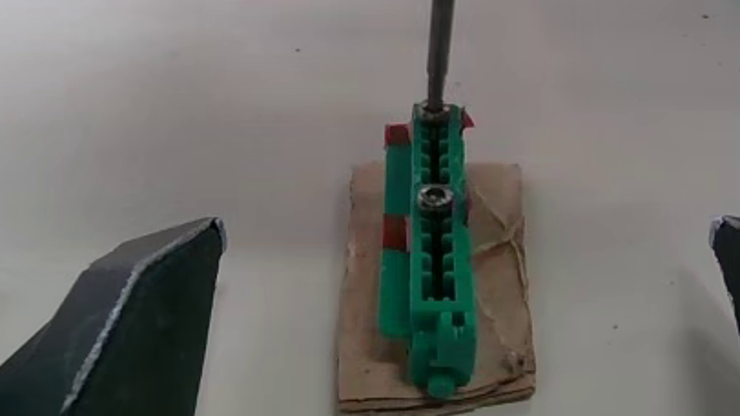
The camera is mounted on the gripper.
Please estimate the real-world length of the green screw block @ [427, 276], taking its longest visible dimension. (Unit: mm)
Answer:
It measures roughly 41 mm.
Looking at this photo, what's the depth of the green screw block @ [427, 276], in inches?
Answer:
Its depth is about 3.7 in.
